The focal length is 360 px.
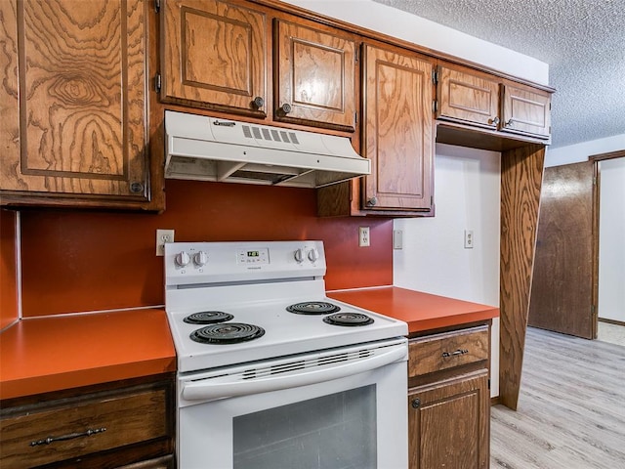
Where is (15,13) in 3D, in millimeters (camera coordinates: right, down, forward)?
(-924, -687, 1115)

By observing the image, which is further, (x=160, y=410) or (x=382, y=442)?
(x=382, y=442)

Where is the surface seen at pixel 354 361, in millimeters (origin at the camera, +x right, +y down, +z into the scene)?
(140, 417, 1183)

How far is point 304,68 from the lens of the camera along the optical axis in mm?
1526

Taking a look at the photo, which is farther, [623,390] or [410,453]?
[623,390]

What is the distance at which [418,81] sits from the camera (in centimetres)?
178

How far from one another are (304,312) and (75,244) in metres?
0.95

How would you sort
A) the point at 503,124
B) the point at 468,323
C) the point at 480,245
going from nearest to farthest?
the point at 468,323 < the point at 503,124 < the point at 480,245

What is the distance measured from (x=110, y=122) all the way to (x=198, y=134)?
31cm

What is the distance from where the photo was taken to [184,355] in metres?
0.96

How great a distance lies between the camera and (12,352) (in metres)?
0.99

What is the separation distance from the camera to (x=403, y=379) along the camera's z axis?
1.29 metres

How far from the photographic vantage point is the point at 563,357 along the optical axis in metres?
3.54

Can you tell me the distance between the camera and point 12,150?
3.64ft

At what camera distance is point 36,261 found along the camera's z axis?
4.51ft

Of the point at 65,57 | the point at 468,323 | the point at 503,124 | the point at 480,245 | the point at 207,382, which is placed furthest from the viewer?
the point at 480,245

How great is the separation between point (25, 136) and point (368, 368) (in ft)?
4.31

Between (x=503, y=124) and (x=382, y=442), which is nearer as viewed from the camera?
(x=382, y=442)

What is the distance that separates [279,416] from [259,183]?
104cm

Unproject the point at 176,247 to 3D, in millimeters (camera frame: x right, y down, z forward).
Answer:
(-571, 55, 1504)

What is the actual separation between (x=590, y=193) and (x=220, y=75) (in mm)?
4478

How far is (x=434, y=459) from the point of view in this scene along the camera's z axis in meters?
1.42

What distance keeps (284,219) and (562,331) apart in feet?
13.9
